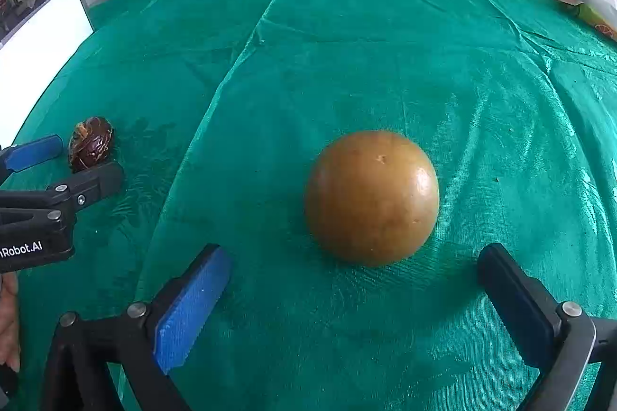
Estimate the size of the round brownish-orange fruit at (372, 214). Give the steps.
Real span ~ 4.4 cm
Endpoints: (372, 131), (372, 265)
Span in the image = 265 - 131 = 134 px
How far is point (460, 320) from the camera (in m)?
0.095
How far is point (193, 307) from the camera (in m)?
0.074
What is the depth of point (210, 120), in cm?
15.8
